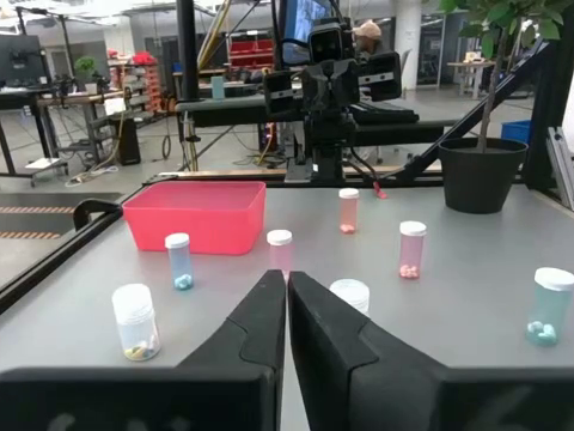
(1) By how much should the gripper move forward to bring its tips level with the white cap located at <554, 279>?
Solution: Approx. 23.5 centimeters.
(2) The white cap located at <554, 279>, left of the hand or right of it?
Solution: The white cap located at <554, 279>? right.
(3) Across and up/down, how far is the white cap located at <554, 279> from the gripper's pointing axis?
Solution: Move the gripper 28.5 centimeters to the right and 12.7 centimeters down.
